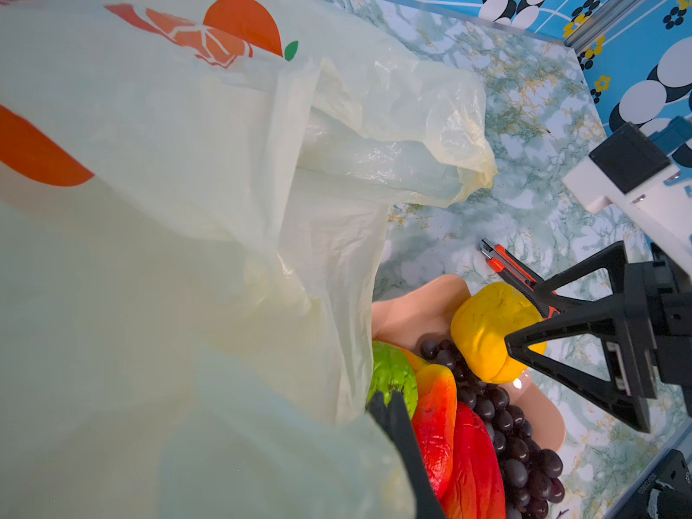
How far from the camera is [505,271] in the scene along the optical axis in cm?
35.6

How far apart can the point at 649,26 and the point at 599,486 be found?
76.3 cm

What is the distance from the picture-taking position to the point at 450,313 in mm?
290

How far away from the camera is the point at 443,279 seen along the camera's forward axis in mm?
262

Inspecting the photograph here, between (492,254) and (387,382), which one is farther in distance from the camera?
(492,254)

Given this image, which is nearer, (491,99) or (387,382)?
(387,382)

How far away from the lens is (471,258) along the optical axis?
1.177 ft

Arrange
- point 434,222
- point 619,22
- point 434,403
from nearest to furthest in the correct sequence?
point 434,403 < point 434,222 < point 619,22

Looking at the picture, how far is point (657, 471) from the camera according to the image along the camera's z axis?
384mm

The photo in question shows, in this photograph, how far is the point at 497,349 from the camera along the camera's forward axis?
22.3 cm

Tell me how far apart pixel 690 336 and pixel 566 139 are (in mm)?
495

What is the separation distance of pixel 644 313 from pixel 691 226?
6.3cm

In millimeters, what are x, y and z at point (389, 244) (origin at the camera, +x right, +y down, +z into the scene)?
(53, -17, 326)

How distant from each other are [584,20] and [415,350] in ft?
2.477

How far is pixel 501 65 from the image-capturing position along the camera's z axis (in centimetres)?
45.5

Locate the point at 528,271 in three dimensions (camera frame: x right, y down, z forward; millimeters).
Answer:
(248, 16, 364)

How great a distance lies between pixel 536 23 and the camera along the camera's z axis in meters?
0.524

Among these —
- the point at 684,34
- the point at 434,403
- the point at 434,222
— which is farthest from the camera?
the point at 684,34

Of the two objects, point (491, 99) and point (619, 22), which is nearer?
point (491, 99)

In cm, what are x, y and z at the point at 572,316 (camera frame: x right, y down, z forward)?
(13.8, 3.3, 16.2)

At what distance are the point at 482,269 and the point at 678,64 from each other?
57.2 cm

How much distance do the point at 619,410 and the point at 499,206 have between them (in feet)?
0.954

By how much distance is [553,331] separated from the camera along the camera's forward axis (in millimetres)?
174
